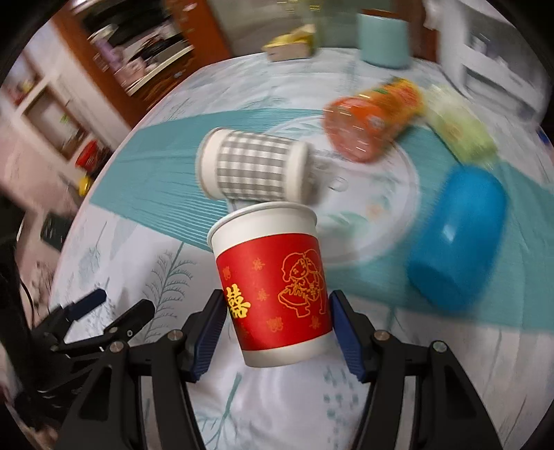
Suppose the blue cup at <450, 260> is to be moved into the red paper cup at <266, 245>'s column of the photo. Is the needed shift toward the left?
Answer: yes
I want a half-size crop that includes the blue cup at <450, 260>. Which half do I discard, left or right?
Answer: left
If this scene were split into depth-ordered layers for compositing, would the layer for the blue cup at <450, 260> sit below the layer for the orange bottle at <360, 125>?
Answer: no
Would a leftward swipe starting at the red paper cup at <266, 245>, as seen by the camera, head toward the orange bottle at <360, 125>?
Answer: no
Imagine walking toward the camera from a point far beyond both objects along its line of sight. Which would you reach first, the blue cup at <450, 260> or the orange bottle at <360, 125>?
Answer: the orange bottle
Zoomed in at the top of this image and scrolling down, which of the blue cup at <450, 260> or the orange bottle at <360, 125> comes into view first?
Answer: the orange bottle
